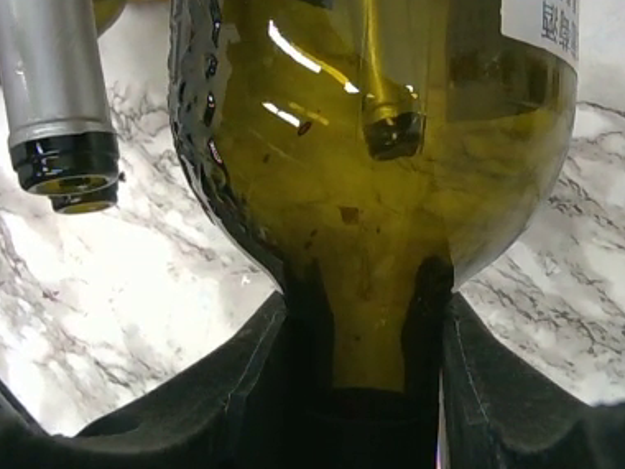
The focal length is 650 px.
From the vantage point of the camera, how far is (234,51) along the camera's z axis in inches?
3.93

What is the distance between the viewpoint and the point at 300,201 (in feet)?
0.328

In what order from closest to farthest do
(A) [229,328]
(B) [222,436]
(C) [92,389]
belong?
(B) [222,436], (A) [229,328], (C) [92,389]

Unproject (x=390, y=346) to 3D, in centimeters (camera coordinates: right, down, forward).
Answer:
(1.3, 1.9, 10.7)

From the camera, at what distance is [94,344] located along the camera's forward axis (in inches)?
16.39

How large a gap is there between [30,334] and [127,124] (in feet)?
0.516

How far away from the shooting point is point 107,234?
40.8cm

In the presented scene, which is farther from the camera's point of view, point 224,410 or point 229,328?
point 229,328

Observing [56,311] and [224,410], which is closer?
[224,410]

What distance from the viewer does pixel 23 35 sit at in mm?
195

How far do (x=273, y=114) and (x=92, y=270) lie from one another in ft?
1.129

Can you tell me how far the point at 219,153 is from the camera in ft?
0.345

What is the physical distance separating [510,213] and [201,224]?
28.3 cm

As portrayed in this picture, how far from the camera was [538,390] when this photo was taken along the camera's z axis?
84mm

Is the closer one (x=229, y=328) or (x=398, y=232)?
(x=398, y=232)

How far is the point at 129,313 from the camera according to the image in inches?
15.79

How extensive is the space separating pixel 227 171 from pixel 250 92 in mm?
14

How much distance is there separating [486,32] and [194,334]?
0.309 metres

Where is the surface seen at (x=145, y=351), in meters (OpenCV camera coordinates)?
(-0.096, 0.068, 0.395)

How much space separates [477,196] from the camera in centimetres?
9.8

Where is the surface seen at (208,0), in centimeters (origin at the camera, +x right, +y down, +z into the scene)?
(-1.6, -3.6, 10.1)

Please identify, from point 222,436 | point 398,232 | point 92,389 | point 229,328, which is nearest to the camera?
point 222,436
